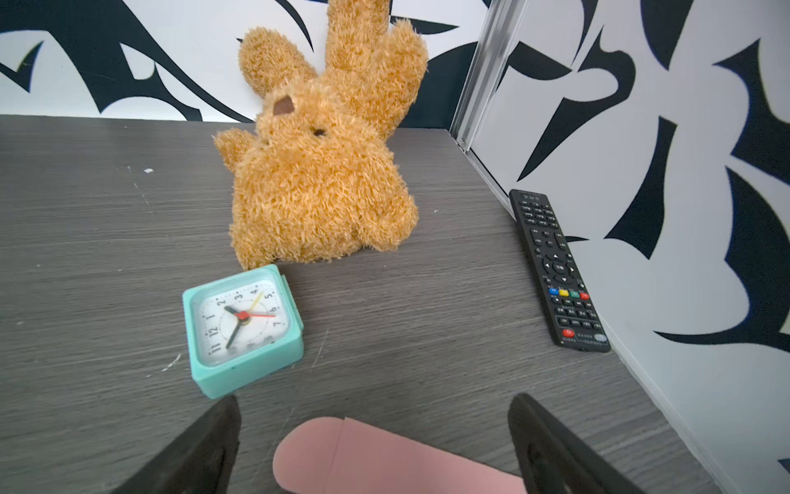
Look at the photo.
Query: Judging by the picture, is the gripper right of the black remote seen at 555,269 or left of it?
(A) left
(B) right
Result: (A) left
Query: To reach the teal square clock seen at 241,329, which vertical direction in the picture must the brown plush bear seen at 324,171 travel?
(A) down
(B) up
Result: (A) down
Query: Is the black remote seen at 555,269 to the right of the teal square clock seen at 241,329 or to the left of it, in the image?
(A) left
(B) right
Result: (B) right
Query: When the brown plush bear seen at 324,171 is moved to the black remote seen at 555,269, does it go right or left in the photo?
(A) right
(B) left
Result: (A) right
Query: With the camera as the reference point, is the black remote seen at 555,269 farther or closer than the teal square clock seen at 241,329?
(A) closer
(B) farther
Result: (B) farther
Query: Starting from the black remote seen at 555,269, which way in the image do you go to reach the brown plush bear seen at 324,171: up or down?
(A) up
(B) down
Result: (A) up
